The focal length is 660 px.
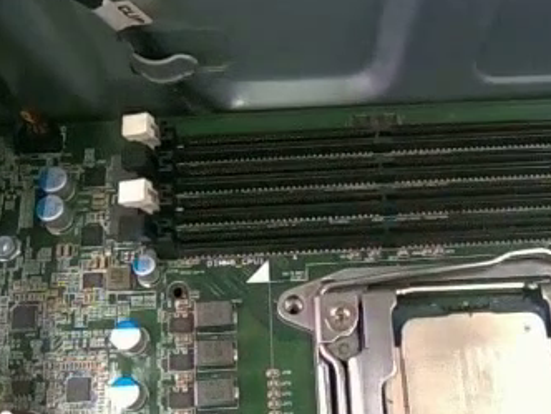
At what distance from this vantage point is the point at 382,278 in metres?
0.182

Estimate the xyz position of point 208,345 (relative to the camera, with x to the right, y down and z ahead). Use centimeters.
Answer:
(-1.8, 3.7, 17.7)

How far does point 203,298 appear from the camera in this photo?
0.616 feet

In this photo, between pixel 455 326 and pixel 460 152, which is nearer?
pixel 455 326

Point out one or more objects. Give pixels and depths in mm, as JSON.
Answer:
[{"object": "cpu", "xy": [477, 394], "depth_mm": 166}, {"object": "metal-framed socket", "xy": [339, 356], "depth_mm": 175}]

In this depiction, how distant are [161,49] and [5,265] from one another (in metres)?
0.077

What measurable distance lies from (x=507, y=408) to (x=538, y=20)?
0.104 metres

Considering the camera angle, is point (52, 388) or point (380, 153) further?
point (380, 153)

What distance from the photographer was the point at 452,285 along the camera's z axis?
18.0cm

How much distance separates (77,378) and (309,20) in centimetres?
11.6

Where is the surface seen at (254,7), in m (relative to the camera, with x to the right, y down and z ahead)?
(-0.005, -0.052, 0.177)

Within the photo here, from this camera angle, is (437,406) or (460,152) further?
(460,152)

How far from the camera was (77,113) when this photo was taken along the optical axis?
0.211 metres

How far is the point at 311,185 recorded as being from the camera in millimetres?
199

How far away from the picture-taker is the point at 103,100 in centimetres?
20.6

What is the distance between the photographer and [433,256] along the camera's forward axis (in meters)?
0.189

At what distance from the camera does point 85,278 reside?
191 millimetres

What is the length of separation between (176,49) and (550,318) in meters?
0.128
